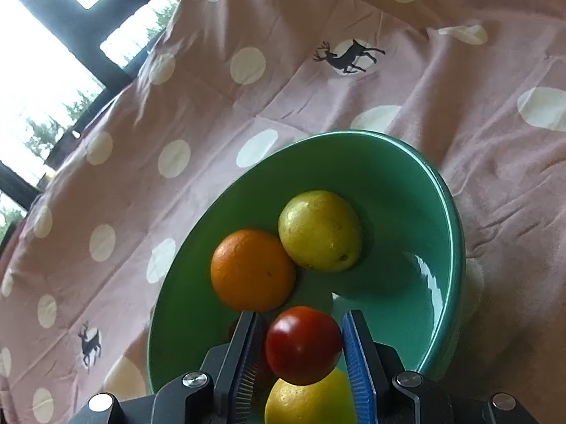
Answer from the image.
If a loop walks image rows from top to bottom, which of the lemon near (310, 416) or the round red tomato near (304, 344) does it hit first?
[a] the lemon [b] the round red tomato
b

With a dark bar growing down from the image's top, would the round red tomato near (304, 344) stay uncovered longer than the lemon near (310, 416)?
[a] no [b] yes
a

